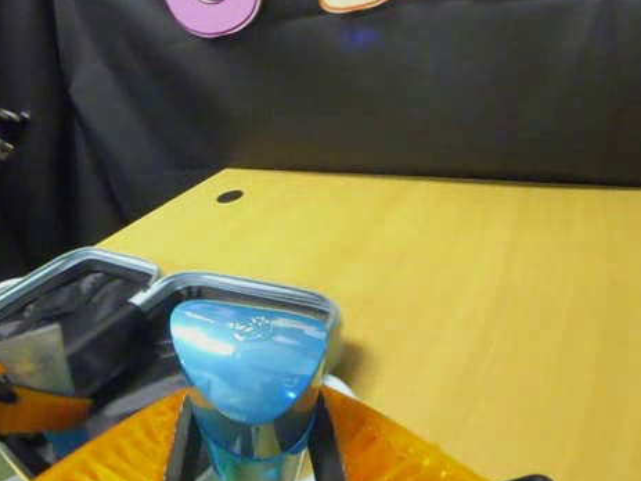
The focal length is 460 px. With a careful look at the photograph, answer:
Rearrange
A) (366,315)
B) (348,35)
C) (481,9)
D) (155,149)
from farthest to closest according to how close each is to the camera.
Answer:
(155,149) → (348,35) → (481,9) → (366,315)

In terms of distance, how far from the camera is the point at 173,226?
795mm

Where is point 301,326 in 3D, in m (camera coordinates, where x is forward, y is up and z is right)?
(0.109, -0.024, -0.004)

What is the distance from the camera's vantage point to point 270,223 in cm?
73.5

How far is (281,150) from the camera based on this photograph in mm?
886

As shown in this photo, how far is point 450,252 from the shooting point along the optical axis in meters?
0.56

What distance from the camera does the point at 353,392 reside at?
1.299 feet

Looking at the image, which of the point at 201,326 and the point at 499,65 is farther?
the point at 499,65

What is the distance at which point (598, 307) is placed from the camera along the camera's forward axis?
0.42 m

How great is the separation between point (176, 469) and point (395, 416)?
306 mm

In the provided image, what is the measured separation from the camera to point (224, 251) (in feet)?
2.23

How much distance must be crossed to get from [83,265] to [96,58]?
686 millimetres

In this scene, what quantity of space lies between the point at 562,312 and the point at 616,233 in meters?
0.20

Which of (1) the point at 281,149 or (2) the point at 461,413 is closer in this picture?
(2) the point at 461,413

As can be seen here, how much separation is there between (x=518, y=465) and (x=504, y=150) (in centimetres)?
57.4

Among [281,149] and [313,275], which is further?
[281,149]

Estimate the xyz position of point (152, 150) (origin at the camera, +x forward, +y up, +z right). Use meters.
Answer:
(1.046, 0.257, -0.423)

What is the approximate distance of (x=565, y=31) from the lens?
542mm

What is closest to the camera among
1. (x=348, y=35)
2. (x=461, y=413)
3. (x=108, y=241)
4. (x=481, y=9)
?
(x=461, y=413)

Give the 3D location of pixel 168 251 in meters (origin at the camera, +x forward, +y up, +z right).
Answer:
(0.711, -0.024, -0.253)

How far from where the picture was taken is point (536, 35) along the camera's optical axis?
22.33 inches

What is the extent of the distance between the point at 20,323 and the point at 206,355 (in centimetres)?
56.4

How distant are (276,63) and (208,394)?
790 mm
